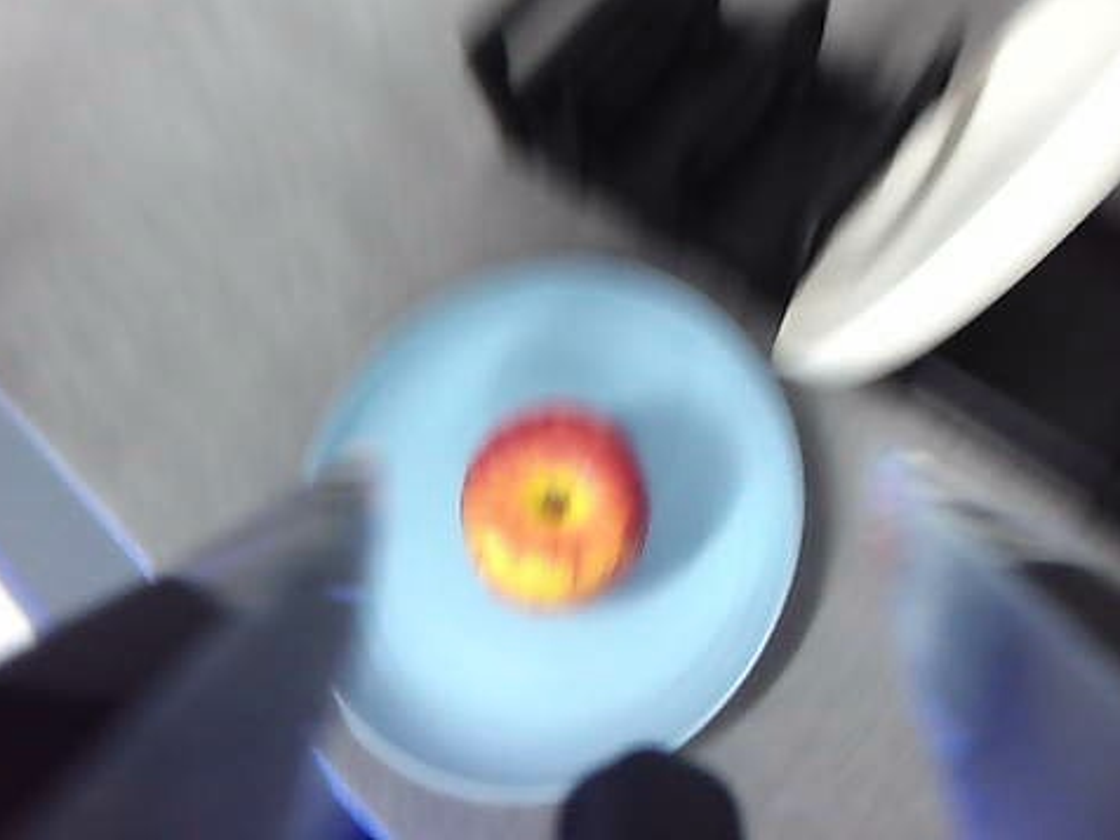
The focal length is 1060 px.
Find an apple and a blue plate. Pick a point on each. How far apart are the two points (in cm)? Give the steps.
Apple: pixel (551, 507), depth ≈ 36.1 cm
Blue plate: pixel (685, 652), depth ≈ 38.7 cm
Gap in the image plane ≈ 7.5 cm
Depth gap = 38.7 - 36.1 = 2.6 cm
Total distance = √(gap in the image plane² + depth gap²) = √(7.5² + 2.6²) = 7.9 cm
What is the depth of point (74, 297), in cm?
51.6
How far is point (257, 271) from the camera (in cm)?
50.5
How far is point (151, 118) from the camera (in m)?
0.560
